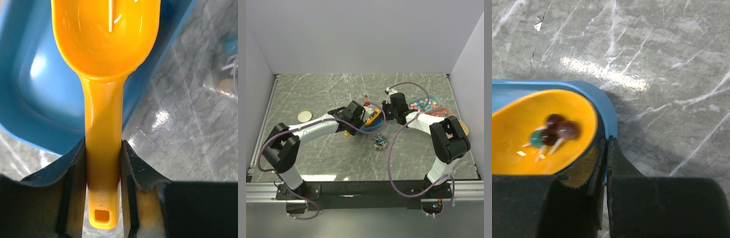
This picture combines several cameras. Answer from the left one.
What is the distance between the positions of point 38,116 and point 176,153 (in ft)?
0.504

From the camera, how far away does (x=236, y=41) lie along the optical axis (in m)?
0.160

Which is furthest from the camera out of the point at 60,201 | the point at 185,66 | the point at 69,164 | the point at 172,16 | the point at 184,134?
the point at 184,134

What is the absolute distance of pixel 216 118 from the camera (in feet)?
0.624

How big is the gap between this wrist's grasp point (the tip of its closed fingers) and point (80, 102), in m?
0.067

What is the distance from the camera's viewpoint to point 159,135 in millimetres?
202

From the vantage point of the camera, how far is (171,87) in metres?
0.186

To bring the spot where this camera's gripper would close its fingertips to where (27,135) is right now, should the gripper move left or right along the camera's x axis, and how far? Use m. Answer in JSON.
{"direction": "left", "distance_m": 0.076}

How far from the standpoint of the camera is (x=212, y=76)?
0.584 ft

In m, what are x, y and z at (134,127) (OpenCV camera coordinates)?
(0.016, 0.009, 0.203)

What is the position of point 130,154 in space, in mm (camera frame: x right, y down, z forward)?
(6, 20, 109)

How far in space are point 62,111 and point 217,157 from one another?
0.169 metres

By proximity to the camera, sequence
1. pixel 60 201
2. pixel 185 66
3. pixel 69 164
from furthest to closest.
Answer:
pixel 185 66 > pixel 69 164 > pixel 60 201

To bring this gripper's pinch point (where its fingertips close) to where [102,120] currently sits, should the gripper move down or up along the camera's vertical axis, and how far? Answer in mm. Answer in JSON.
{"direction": "up", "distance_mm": 18}

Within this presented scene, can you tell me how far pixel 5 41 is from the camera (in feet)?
0.536

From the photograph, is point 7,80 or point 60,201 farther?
point 7,80

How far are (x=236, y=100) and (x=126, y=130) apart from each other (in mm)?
108

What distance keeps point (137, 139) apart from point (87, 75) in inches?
4.64

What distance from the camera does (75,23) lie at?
0.346ft

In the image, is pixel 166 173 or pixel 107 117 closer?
pixel 107 117

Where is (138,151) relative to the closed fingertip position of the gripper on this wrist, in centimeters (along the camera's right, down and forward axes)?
(3.1, 1.7, 6.2)

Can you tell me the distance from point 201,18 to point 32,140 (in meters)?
0.183

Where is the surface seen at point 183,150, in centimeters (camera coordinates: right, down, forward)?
(6.8, 3.3, 20.5)

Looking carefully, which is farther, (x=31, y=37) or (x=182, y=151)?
(x=182, y=151)

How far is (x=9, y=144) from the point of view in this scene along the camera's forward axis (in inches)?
8.95

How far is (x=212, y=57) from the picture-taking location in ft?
0.569

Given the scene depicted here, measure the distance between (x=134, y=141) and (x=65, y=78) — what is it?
9.6 centimetres
